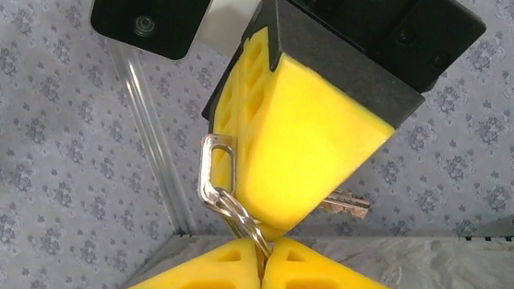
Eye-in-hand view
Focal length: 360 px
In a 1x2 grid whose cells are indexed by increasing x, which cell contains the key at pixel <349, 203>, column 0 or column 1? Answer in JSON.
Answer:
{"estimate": "column 1"}
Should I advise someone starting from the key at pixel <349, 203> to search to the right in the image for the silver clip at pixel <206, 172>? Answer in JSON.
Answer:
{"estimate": "no"}
